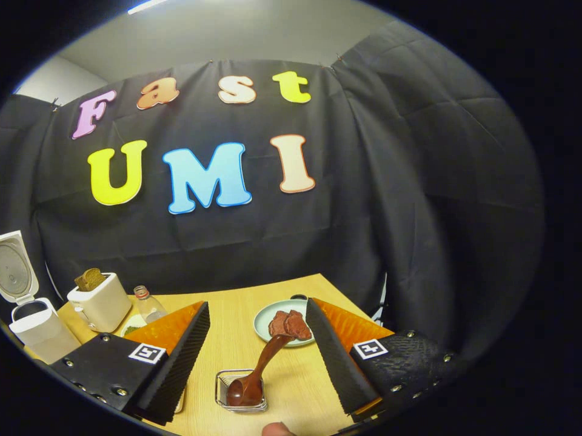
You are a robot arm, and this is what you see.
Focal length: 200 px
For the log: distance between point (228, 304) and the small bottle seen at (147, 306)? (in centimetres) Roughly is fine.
Around 31 cm, point to point.

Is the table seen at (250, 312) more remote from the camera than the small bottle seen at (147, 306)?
yes

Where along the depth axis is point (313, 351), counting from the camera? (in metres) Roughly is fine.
I'd say 0.33 m.

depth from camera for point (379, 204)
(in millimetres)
Depth: 759 mm.

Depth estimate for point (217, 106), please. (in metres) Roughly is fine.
Depth: 0.73 m.

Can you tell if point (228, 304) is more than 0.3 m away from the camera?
yes

